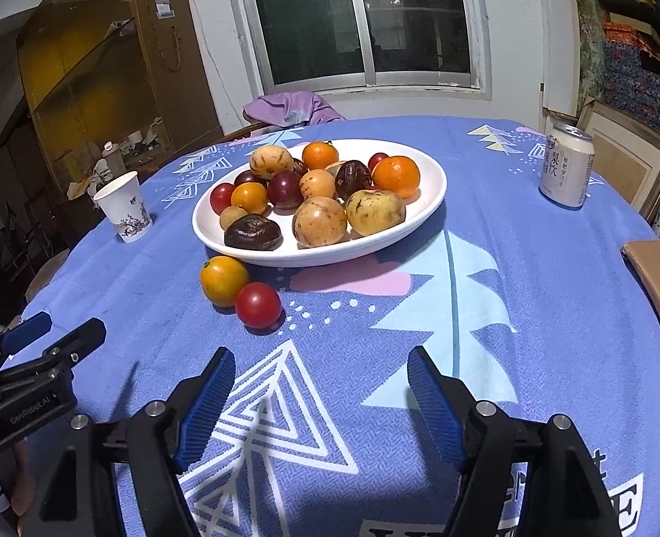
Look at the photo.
From where this photo was taken, how far away is pixel (268, 274)? Round it.
The distance from the camera to pixel (268, 274) is 23 cm.
Looking at this photo, what's the depth of pixel (246, 348)? Round it.
The camera is separated from pixel (246, 348) by 18 cm.
Of pixel (295, 163) and pixel (418, 414), is the latter farther from the camera? True or false?
False.
